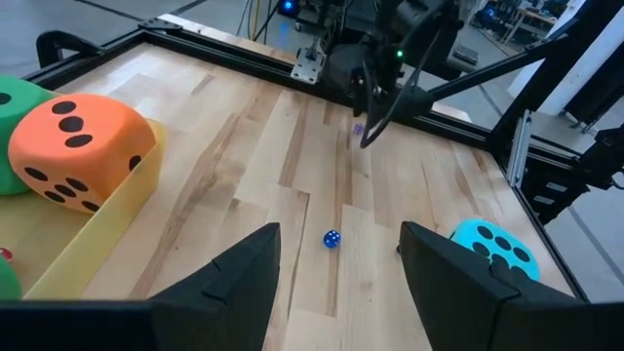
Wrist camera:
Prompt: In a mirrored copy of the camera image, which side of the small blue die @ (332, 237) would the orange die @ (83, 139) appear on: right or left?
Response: Right

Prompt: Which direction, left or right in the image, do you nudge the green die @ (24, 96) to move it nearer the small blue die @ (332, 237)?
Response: Right

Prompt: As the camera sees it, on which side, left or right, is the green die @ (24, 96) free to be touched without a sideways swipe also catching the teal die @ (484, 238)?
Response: Left

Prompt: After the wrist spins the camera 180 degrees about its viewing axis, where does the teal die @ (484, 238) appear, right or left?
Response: Left

